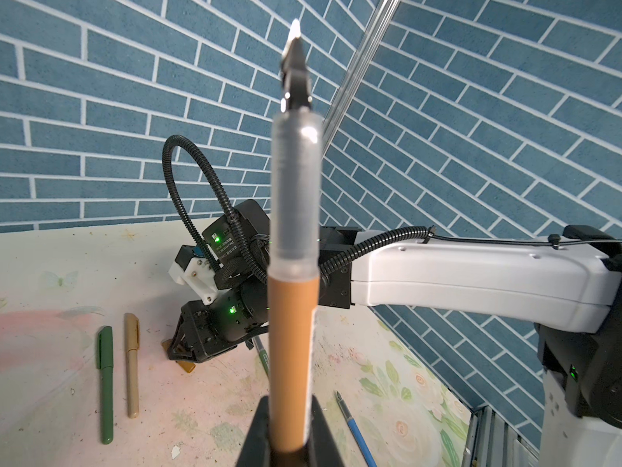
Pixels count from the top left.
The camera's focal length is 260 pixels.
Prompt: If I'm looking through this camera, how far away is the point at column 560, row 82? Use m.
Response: About 0.537 meters.

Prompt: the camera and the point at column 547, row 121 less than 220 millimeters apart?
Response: no

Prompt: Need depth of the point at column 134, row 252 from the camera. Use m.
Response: 0.460 meters from the camera.

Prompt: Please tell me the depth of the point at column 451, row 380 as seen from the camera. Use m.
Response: Estimated at 0.686 meters.

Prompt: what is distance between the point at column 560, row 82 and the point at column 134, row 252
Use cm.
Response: 82.5 centimeters or so.

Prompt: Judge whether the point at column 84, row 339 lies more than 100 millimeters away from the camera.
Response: yes

